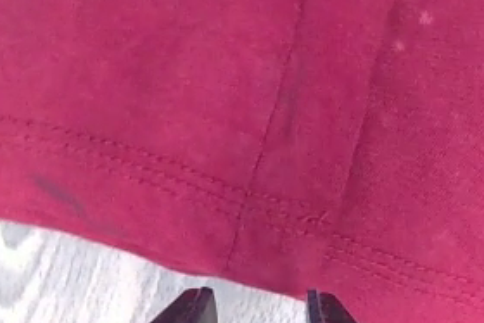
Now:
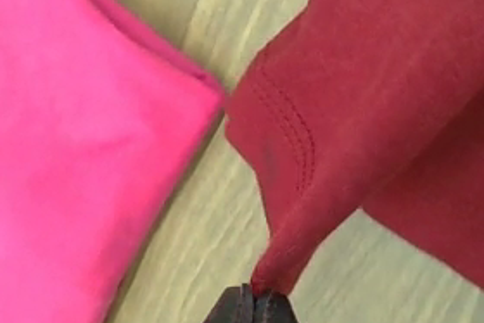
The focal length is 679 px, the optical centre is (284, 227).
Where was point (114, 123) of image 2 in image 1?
out of view
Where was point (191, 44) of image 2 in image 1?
out of view
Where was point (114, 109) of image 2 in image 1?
out of view
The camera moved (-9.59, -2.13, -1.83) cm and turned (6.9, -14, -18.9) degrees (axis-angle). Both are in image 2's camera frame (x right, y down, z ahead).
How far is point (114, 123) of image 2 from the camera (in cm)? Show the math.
Same point in image 1: out of view, so can't triangulate
Depth by eye ~ 24.5 cm
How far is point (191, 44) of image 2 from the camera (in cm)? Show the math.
Same point in image 1: out of view, so can't triangulate
Depth by eye ~ 24.5 cm
